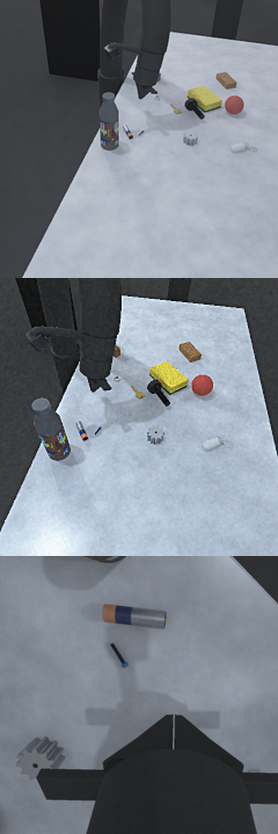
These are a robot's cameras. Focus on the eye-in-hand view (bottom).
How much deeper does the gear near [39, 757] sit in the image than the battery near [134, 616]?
5.8 cm

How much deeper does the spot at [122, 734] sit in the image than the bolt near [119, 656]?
3.5 cm

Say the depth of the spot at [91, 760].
28.6 cm

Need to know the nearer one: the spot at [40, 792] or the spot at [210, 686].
the spot at [210, 686]

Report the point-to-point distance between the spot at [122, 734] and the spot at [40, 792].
12.8 cm

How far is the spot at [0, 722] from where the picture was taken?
28.6 cm

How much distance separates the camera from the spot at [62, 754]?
28.9 cm

